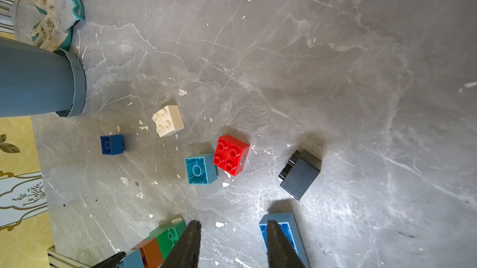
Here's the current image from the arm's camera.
> If the red square brick at (230, 154) and the dark blue square brick at (113, 145) were packed in a box in reverse order from how the photo shows them, which side would the dark blue square brick at (113, 145) be on, left or right?
a) left
b) right
b) right
> If the dark blue square brick at (113, 145) were nudged slightly to the right in the image, would the gap between it and the light blue square brick at (200, 169) in the photo shrink?
a) yes
b) no
a) yes
> When the wrist drifts right in the image from above the cream-white square brick at (168, 121), is it going toward or away from the black brick at (301, 174)?
a) toward
b) away from
a) toward
> If the picture were rotated 90 degrees to the left, would the light blue square brick at (200, 169) sit above or below the black brick at (301, 174)?
a) above
b) below
b) below
> Suppose we store range-from-camera for the dark blue square brick at (113, 145) and the black brick at (301, 174). Which gets the minimum of the two ranges, the black brick at (301, 174) or the dark blue square brick at (113, 145)?
a) the black brick
b) the dark blue square brick
a) the black brick
